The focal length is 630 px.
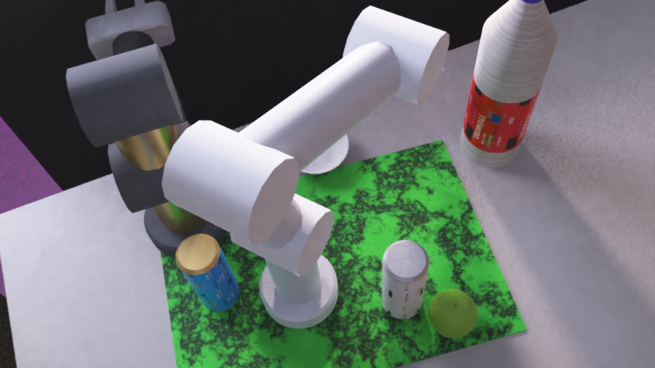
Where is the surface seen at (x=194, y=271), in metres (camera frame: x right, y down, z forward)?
(-0.154, 0.102, 0.734)

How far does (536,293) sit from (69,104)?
0.929 meters

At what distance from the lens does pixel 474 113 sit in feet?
2.827

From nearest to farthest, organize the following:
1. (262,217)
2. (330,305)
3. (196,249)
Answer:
(262,217), (196,249), (330,305)

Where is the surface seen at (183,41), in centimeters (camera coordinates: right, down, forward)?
(-27.9, -27.6, 122.3)

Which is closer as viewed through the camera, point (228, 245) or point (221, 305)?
point (221, 305)

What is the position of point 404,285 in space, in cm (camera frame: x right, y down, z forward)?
(8.8, 11.5, 72.1)

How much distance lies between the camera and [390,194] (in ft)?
3.027

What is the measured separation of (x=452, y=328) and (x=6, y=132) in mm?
1827

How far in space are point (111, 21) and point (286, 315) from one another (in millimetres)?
518

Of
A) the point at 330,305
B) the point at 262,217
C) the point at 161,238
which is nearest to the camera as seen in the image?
the point at 262,217

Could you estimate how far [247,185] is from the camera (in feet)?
1.590

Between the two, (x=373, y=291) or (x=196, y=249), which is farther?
(x=373, y=291)

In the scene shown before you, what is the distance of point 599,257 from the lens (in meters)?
0.856

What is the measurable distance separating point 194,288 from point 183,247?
6.5 centimetres

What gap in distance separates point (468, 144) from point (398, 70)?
1.124 feet

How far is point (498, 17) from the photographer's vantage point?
0.740 m

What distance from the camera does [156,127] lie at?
2.285 feet

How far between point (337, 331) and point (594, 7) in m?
0.716

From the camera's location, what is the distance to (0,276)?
71.92 inches

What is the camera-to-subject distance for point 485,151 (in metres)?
0.907

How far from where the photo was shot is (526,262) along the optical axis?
859 mm
